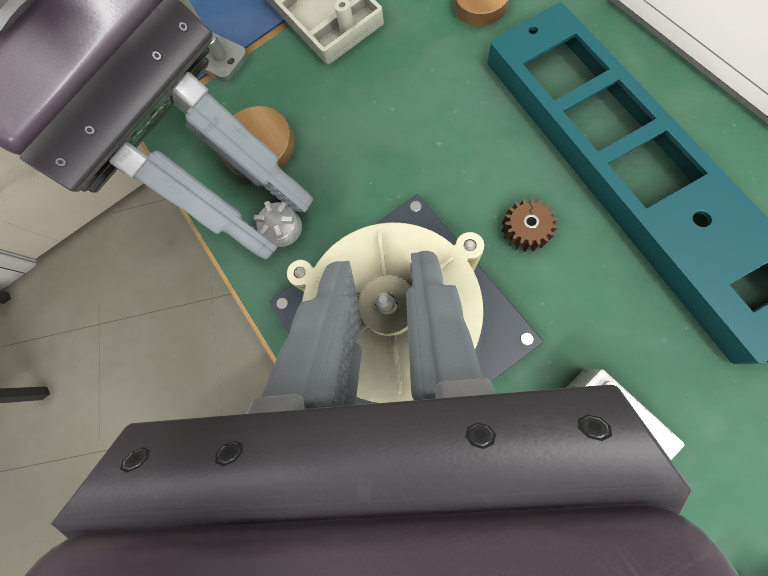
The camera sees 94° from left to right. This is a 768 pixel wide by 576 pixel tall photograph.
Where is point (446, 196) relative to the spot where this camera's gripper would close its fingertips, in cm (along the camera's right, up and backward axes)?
(4.0, 5.7, -7.5)

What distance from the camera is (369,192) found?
236 mm

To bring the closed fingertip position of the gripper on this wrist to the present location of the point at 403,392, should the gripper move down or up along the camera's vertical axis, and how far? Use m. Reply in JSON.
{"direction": "down", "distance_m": 0.047}

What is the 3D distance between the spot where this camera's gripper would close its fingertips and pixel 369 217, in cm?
9.0

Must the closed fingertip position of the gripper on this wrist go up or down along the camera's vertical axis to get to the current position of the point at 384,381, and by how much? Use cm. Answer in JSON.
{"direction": "down", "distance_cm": 4.2}

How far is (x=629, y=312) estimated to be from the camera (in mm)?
200

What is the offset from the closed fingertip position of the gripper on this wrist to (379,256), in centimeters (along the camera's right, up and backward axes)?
(-0.2, 1.4, -1.6)

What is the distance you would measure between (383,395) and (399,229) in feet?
0.253

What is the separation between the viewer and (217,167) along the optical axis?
0.254 metres

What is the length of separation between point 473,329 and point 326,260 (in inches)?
2.99

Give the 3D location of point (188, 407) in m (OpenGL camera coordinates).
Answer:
(-0.597, -0.365, -1.089)

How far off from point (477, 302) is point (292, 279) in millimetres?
88

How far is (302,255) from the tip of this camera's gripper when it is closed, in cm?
9.6

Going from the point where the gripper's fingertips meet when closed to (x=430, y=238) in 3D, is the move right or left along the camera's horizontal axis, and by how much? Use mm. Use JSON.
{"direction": "right", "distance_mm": 22}

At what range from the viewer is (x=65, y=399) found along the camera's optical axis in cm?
114.3

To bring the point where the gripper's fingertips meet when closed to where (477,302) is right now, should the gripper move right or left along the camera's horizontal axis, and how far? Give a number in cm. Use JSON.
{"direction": "right", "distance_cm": 4.1}

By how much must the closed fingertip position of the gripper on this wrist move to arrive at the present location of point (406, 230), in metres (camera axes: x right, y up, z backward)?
(0.010, 0.026, -0.017)

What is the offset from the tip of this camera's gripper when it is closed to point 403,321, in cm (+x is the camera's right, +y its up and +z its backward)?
(0.8, -1.5, 0.2)

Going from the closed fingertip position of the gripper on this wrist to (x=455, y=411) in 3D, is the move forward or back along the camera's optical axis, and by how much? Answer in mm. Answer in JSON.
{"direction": "back", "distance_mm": 91}

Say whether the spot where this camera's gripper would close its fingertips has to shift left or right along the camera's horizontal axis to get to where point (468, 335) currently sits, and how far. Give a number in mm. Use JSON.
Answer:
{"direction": "right", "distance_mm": 22}
